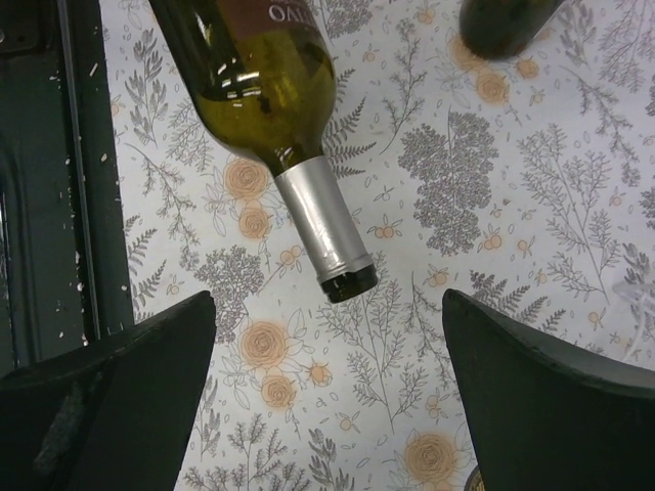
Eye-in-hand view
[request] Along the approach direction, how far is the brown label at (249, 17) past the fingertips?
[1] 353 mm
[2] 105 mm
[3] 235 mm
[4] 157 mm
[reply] 2
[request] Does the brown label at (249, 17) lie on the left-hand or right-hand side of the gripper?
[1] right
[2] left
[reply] 2
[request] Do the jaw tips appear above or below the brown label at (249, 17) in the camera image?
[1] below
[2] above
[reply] 1
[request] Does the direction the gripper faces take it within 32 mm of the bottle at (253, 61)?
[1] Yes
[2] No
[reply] 2
